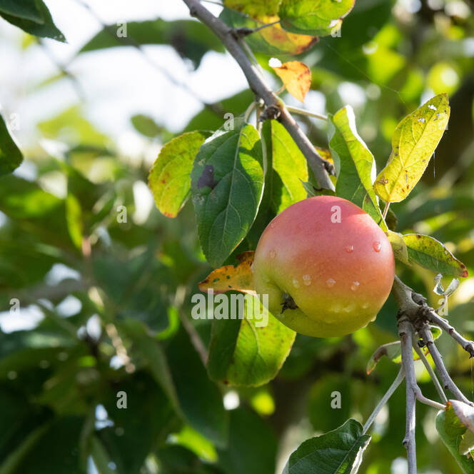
Input: What's the depth of the thin twig seen at (411, 457) in this frame?
A: 104.7 centimeters B: 53.2 centimeters C: 27.1 centimeters
Output: B: 53.2 centimeters
Input: Looking at the apple seen at (323, 266), how wide is it?
A: 6.4 centimeters B: 13.4 centimeters
Output: A: 6.4 centimeters
Input: Estimate the distance from the camera to the apple seen at (323, 266).
A: 56.0 centimeters B: 34.1 centimeters C: 12.7 centimeters D: 20.8 centimeters
Output: A: 56.0 centimeters
